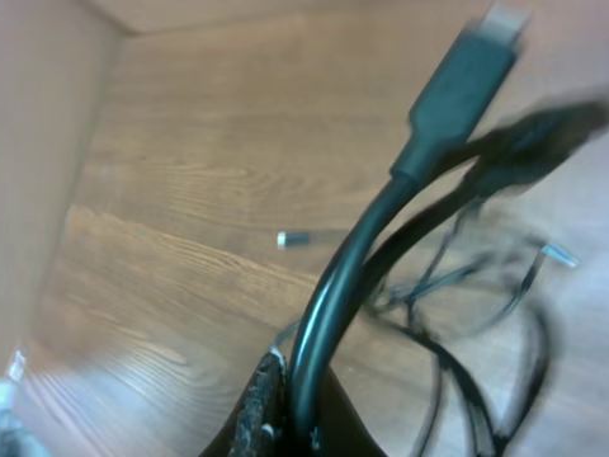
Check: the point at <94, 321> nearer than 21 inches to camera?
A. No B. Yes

A.

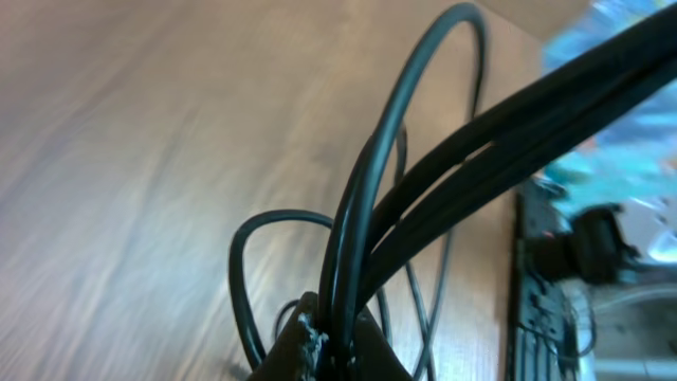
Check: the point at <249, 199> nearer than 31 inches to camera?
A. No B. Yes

B.

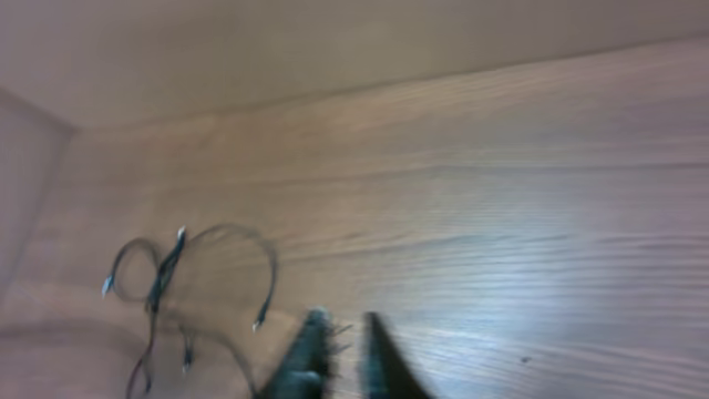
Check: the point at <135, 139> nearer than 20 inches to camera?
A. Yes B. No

B.

